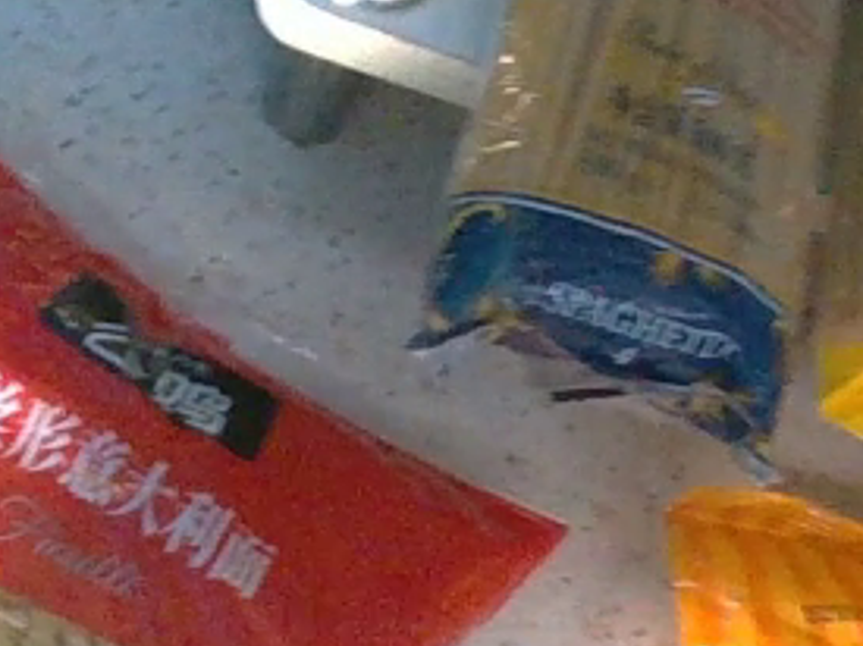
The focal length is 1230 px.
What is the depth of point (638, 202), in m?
0.230
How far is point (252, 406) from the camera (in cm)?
24.8
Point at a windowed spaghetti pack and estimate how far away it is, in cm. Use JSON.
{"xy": [638, 174], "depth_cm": 23.1}
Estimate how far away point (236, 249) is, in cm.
29.8
